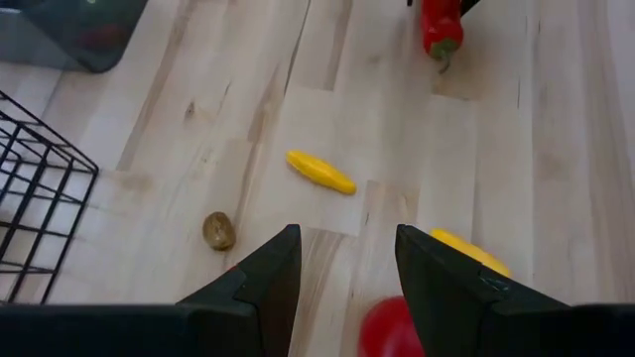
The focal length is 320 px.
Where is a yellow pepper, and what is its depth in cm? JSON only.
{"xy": [322, 174], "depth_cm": 25.7}
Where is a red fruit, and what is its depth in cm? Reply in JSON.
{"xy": [389, 338], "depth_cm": 18.6}
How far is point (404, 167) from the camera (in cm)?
27.0
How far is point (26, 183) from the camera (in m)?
0.279
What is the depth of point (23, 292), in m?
0.251
